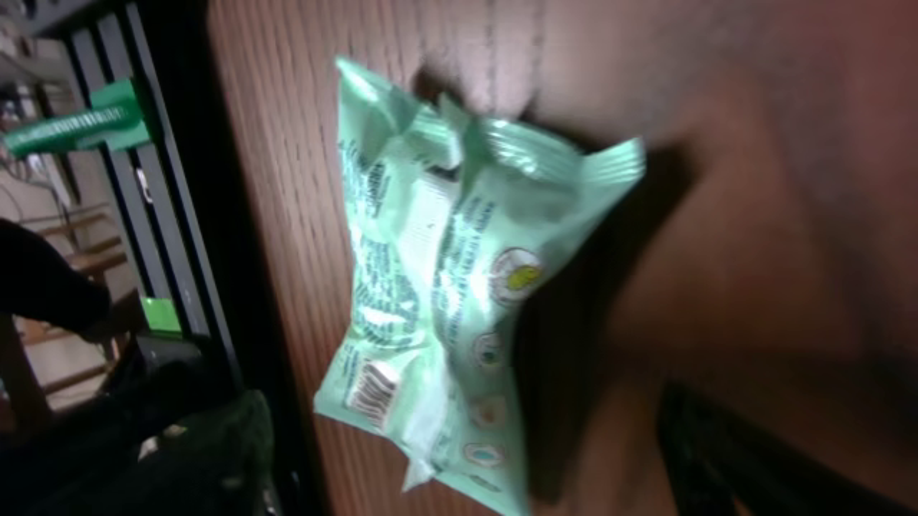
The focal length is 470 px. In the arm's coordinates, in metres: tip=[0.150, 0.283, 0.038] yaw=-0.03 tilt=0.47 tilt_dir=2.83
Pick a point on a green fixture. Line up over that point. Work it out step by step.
Green fixture: pixel (109, 123)
Spot straight below the gripper: (487, 383)
Error right in the picture ~ -0.151 m
Error up in the picture ~ 0.057 m
Picture right, in the arm's axes = (cos(yaw), sin(yaw)) = (cos(-0.03), sin(-0.03)) = (1.000, -0.030)
Picture up, in the arm's axes = (-sin(yaw), cos(yaw)) = (0.030, 1.000)
Move = error right * picture right + error up * picture up = -0.151 * (1.000, -0.030) + 0.057 * (0.030, 1.000) = (-0.149, 0.062) m
Target = tip + move = (0.150, 0.283) + (-0.149, 0.062) = (0.001, 0.345) m
Length of the move = sqrt((-0.149)**2 + 0.062**2) = 0.161 m
Lined up to begin with (within 0.02 m)? 0.161 >= 0.02, so no
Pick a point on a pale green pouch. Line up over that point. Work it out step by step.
Pale green pouch: pixel (479, 199)
Spot straight below the gripper: (487, 383)
Error right in the picture ~ -0.003 m
Error up in the picture ~ 0.044 m
Picture right, in the arm's axes = (cos(yaw), sin(yaw)) = (cos(-0.03), sin(-0.03)) = (1.000, -0.030)
Picture up, in the arm's axes = (-sin(yaw), cos(yaw)) = (0.030, 1.000)
Move = error right * picture right + error up * picture up = -0.003 * (1.000, -0.030) + 0.044 * (0.030, 1.000) = (-0.002, 0.044) m
Target = tip + move = (0.150, 0.283) + (-0.002, 0.044) = (0.148, 0.327) m
Length of the move = sqrt((-0.002)**2 + 0.044**2) = 0.044 m
Lined up to begin with (within 0.02 m)? 0.044 >= 0.02, so no
